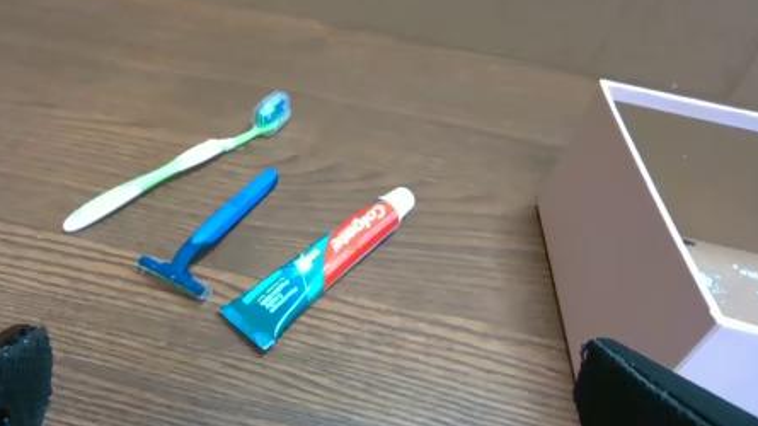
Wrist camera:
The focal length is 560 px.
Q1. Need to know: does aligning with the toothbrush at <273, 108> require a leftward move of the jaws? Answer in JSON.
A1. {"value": true}

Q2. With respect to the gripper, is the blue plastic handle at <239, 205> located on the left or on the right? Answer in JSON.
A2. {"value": "left"}

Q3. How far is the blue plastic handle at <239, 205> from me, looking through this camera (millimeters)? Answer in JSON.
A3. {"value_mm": 334}

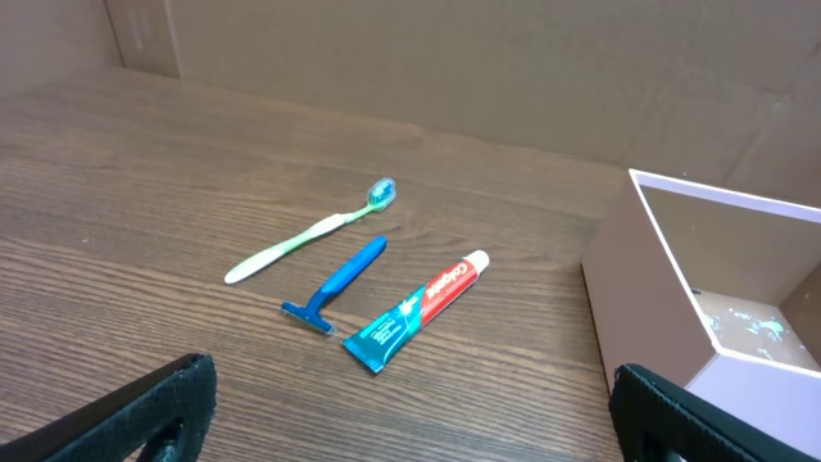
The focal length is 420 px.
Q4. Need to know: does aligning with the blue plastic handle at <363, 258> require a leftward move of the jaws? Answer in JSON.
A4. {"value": true}

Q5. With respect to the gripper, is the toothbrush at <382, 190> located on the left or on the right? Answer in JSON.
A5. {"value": "left"}

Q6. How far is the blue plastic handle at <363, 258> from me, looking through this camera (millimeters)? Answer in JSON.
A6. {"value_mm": 341}

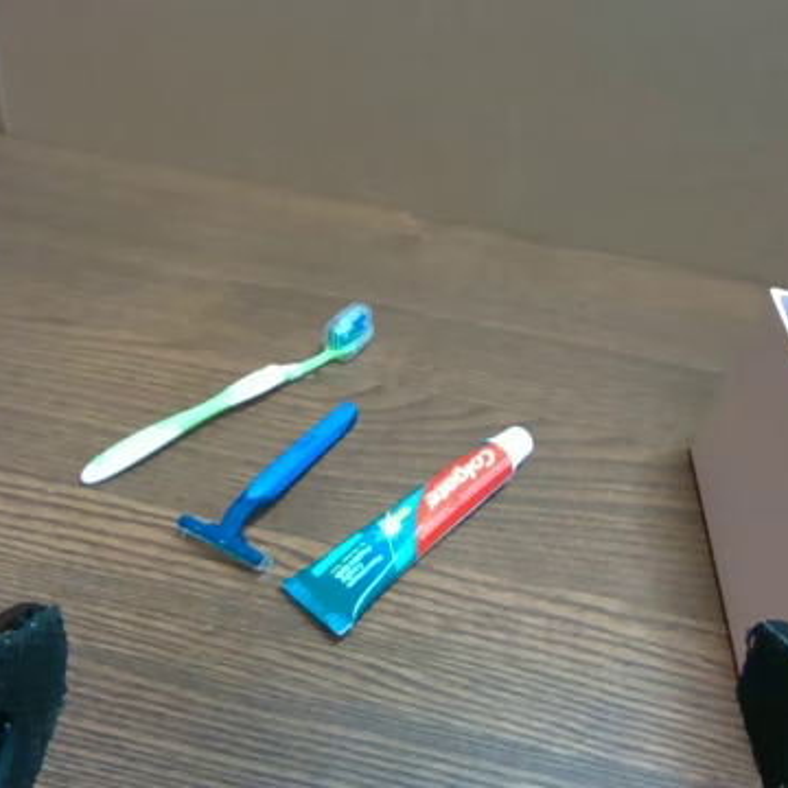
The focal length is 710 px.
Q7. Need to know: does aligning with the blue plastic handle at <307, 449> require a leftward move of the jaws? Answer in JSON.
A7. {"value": true}

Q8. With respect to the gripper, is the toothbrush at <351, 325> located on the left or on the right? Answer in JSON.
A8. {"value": "left"}

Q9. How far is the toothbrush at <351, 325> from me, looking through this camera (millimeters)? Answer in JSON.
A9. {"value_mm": 416}

